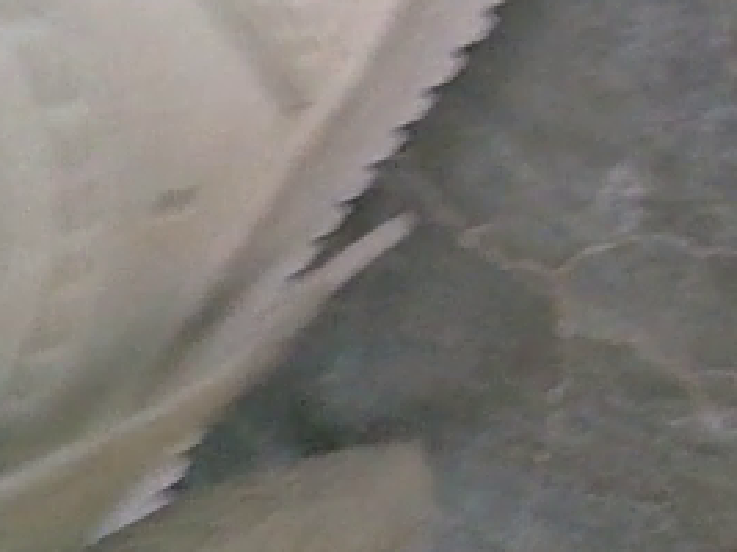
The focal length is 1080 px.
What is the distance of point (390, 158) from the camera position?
0.110 metres

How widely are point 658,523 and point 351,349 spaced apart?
0.037 meters

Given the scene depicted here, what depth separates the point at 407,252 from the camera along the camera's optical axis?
0.364 ft

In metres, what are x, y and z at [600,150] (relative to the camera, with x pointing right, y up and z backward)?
(0.023, 0.012, -0.103)

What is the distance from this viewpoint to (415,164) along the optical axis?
0.109 m

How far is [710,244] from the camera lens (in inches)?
3.99

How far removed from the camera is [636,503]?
0.109m

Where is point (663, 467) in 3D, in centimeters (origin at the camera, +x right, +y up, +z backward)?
(3.0, -2.0, -10.7)

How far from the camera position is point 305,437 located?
4.69 inches

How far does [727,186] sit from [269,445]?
5.6cm

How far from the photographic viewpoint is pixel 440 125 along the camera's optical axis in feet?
0.352

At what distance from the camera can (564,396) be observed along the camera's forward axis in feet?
0.358

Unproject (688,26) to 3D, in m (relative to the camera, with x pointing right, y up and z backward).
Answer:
(0.030, 0.024, -0.098)

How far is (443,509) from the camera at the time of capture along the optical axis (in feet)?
0.380

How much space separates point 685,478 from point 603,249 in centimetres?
2.5
